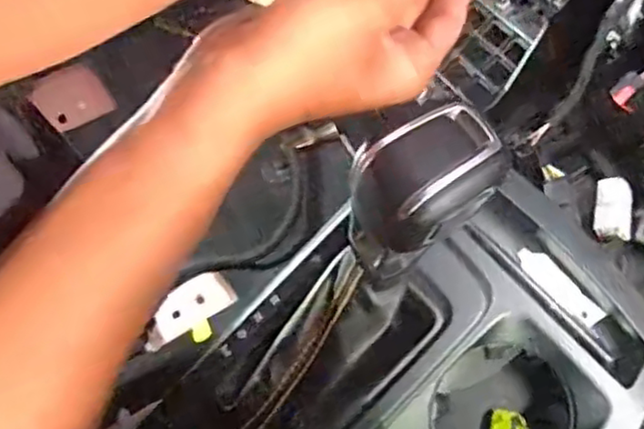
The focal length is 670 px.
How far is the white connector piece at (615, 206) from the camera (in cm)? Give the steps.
Edges: (613, 176), (609, 240)
True span ≈ 5.2 cm
Apparent span = sqrt((613 - 609)^2 + (240 - 176)^2) = 64 px
Distance from the camera = focal length * true span / apparent span = 670 * 5.2 / 64 = 54.4 cm
